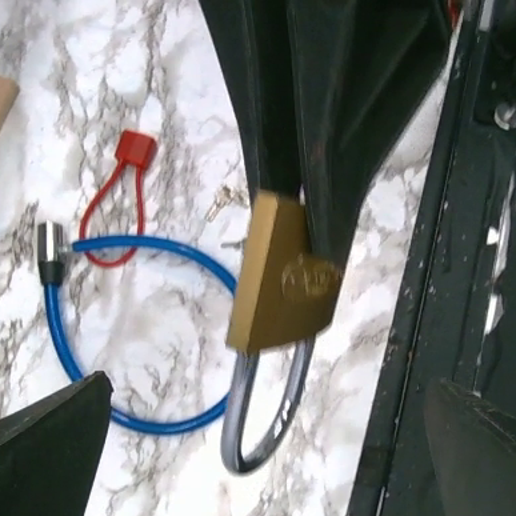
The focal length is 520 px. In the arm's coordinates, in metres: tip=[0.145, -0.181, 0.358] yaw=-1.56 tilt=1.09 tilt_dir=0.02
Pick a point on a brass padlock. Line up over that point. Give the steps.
Brass padlock: at (288, 290)
Going straight down, the gripper lands at: (277, 405)
Gap right in the picture ≈ 0.005 m
Gap up in the picture ≈ 0.034 m
Picture right, in the arm's axes = (cos(yaw), sin(yaw)) = (cos(-1.56), sin(-1.56)) = (0.011, -1.000)
Picture up, in the arm's axes = (-sin(yaw), cos(yaw)) = (1.000, 0.011)
Move = gap right × picture right + gap up × picture up = 0.005 × (0.011, -1.000) + 0.034 × (1.000, 0.011) = (0.034, -0.005) m
Goal = tip + move = (0.145, -0.181) + (0.034, -0.005) = (0.179, -0.186) m
Length of the move = √(0.034² + (-0.005)²) = 0.034 m
Lined up to begin with (within 0.02 m)? 0.034 ≥ 0.02, so no
